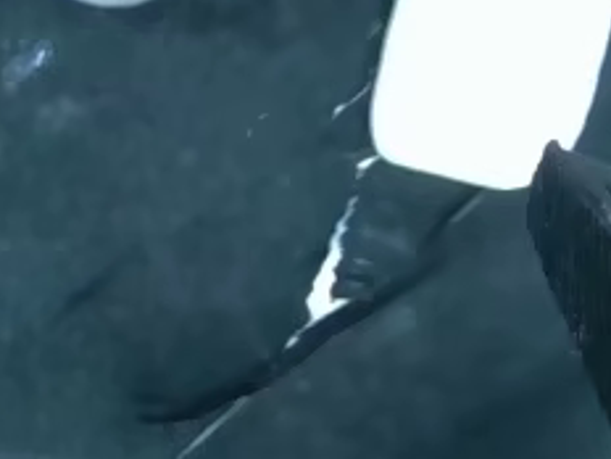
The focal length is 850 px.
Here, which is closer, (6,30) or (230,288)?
(6,30)

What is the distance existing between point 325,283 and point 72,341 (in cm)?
7.9

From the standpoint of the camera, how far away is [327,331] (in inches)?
10.53

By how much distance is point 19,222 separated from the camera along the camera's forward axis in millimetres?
222

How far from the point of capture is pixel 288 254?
0.847 feet

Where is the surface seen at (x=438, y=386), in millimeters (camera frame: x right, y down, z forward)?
(41, 50, 288)

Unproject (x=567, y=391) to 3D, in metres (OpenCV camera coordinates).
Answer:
(0.087, 0.055, 0.310)

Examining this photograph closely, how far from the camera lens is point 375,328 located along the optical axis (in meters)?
0.274

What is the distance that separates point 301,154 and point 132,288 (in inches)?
2.51

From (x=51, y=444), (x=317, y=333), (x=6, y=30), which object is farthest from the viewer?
(x=317, y=333)

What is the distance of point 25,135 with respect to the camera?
0.220 metres

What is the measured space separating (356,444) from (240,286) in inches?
2.63

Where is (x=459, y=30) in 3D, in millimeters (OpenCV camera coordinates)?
(42, -56, 251)

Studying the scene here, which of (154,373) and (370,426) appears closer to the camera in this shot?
(154,373)

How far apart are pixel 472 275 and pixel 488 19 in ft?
0.266

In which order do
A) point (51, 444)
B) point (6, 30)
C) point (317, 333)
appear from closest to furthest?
point (6, 30)
point (51, 444)
point (317, 333)

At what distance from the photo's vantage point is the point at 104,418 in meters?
0.240

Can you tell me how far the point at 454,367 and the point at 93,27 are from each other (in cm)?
15.8

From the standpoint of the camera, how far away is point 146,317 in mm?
242

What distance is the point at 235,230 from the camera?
250 millimetres

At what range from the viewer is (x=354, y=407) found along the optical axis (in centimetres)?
27.5

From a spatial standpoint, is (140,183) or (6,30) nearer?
(6,30)

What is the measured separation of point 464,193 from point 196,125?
3.60 inches
